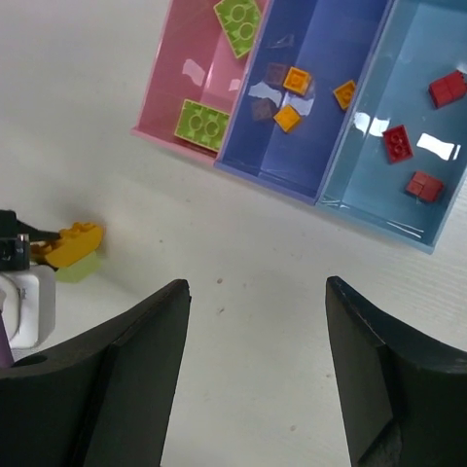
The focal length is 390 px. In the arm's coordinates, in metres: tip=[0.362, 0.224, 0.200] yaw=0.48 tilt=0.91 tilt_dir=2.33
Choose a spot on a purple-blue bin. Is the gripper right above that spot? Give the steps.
Purple-blue bin: at (325, 38)
Where the gripper would land: (335, 257)
Error right in the image ≈ -0.003 m
Error up in the image ≈ 0.172 m
Image right, in the arm's axes = (cos(yaw), sin(yaw)) = (cos(0.48), sin(0.48)) = (0.887, 0.462)
Image up, in the arm's axes = (-sin(yaw), cos(yaw)) = (-0.462, 0.887)
Move = error right · image right + error up · image up = -0.003 · (0.887, 0.462) + 0.172 · (-0.462, 0.887) = (-0.082, 0.151) m
Target = tip + move = (0.362, 0.224) + (-0.082, 0.151) = (0.280, 0.375) m
Distance to move = √((-0.082)² + 0.151²) = 0.172 m
Lined up (within 0.02 m)? 0.172 ≥ 0.02, so no
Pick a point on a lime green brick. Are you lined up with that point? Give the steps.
Lime green brick: at (202, 125)
Where the gripper would land: (335, 257)
Error right in the image ≈ -0.102 m
Error up in the image ≈ 0.109 m
Image right, in the arm's axes = (cos(yaw), sin(yaw)) = (cos(0.48), sin(0.48)) = (0.887, 0.462)
Image up, in the arm's axes = (-sin(yaw), cos(yaw)) = (-0.462, 0.887)
Move = error right · image right + error up · image up = -0.102 · (0.887, 0.462) + 0.109 · (-0.462, 0.887) = (-0.141, 0.050) m
Target = tip + move = (0.362, 0.224) + (-0.141, 0.050) = (0.221, 0.274) m
Distance to move = √((-0.141)² + 0.050²) = 0.150 m
Lined up (within 0.02 m)? 0.150 ≥ 0.02, so no
